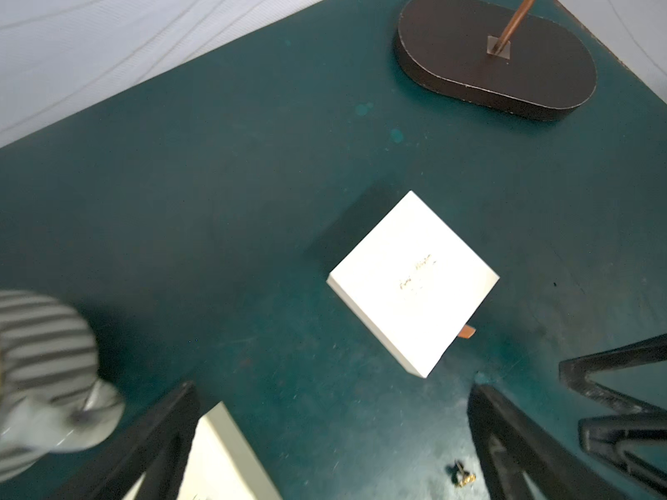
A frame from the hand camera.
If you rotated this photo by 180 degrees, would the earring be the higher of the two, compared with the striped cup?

Yes.

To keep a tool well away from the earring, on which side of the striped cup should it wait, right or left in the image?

Left.

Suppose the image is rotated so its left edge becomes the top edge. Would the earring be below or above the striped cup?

Below.

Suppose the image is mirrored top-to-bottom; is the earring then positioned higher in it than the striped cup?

Yes.

